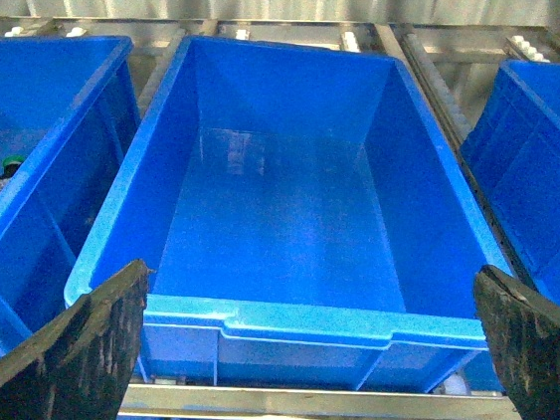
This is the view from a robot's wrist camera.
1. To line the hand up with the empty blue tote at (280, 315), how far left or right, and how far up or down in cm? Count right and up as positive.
-0.1, -14.7
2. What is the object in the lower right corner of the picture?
It is a dark gripper finger.
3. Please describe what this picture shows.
The picture shows an empty blue bin resting on a metal frame between other blue bins, with dark gripper fingers visible at the left and right edges.
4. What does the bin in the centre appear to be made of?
It appears to be made of plastic.
